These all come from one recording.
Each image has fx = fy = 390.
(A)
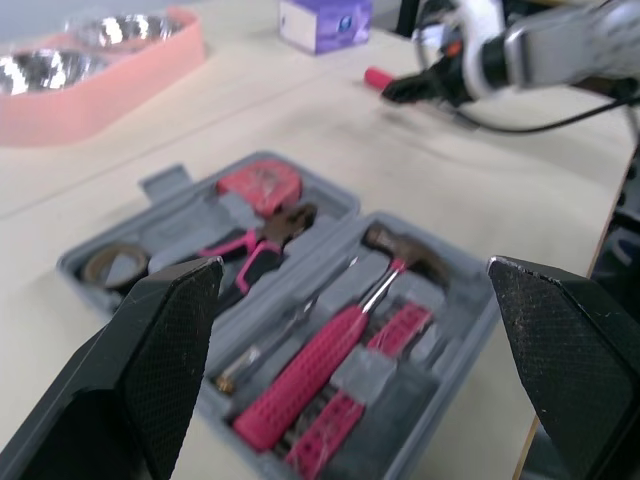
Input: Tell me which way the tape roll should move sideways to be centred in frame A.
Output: right
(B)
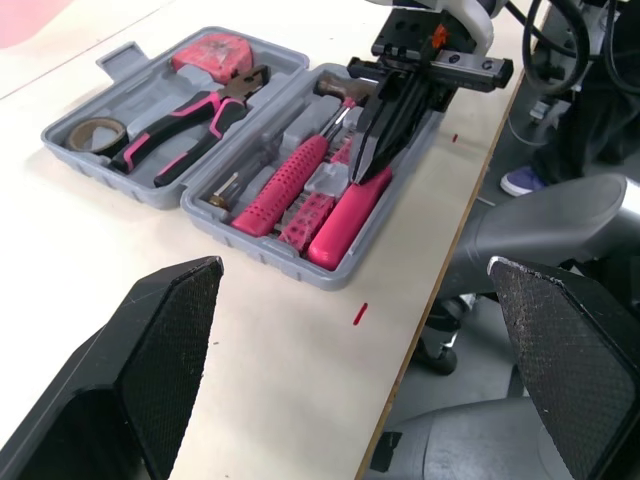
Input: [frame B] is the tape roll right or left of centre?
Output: left
